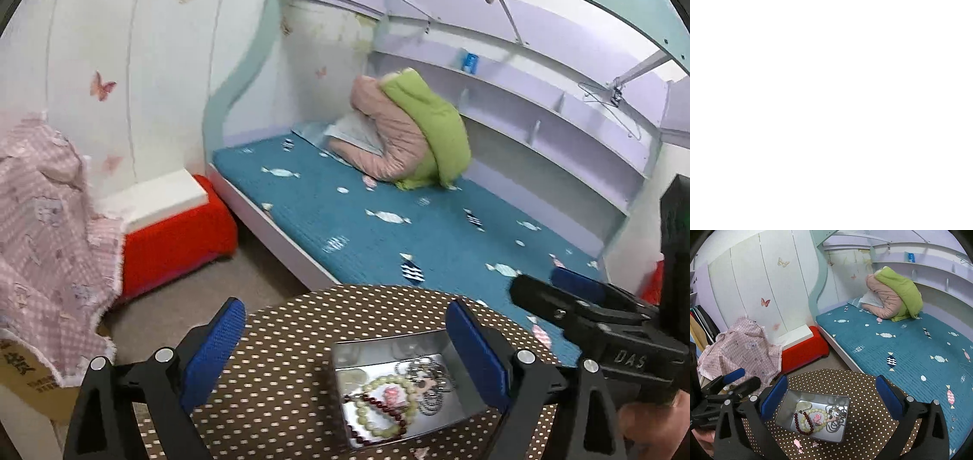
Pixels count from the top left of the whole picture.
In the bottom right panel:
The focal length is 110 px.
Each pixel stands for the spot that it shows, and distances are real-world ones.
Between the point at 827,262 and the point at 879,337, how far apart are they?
1.100m

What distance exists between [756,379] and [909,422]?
0.532 ft

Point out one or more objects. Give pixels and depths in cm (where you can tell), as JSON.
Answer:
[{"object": "dark red bead bracelet", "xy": [803, 423]}, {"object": "pale green bead bracelet", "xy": [812, 420]}, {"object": "red bench", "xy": [805, 352], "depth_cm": 119.7}, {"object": "pale jade-like stone", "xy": [804, 406], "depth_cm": 24.4}, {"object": "silver chain", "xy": [837, 417]}, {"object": "teal candy-print cover", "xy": [902, 345], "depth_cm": 69.6}]

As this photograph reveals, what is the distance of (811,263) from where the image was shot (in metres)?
1.020

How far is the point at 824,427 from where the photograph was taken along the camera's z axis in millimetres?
198

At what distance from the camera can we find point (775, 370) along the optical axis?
1.007 m

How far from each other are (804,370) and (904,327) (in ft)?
3.909

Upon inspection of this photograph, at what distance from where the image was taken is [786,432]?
0.193 meters

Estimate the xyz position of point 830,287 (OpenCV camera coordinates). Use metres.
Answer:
(-0.015, -0.741, 1.282)

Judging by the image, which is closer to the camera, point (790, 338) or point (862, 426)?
point (862, 426)

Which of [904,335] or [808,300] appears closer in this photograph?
[904,335]

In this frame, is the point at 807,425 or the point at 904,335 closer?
the point at 807,425

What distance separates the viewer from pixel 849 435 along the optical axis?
0.570 feet

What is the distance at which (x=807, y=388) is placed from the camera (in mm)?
297

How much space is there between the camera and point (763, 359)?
91.5 centimetres

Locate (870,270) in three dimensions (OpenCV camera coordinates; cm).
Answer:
(61.9, -117.2, 133.9)

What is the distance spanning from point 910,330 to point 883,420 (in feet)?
2.976

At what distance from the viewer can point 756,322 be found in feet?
2.922
